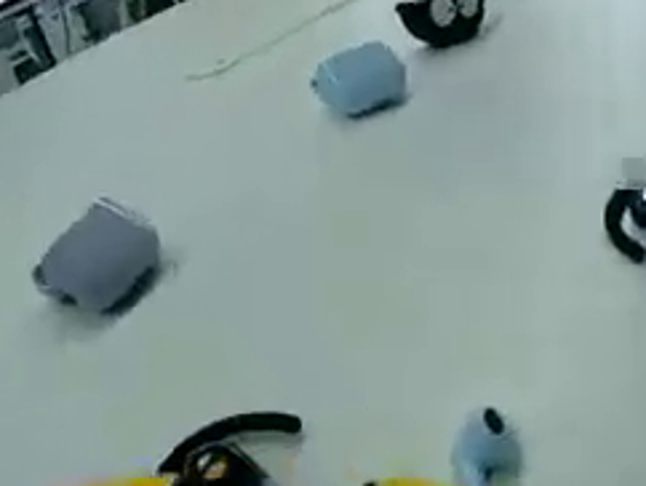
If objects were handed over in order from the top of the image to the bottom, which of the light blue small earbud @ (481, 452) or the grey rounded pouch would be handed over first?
The grey rounded pouch.
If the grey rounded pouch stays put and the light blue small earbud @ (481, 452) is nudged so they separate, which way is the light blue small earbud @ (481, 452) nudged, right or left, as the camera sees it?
Right.
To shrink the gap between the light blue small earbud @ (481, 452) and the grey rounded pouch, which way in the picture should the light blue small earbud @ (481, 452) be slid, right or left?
Left.
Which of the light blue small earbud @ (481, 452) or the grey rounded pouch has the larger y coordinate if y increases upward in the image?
The grey rounded pouch.
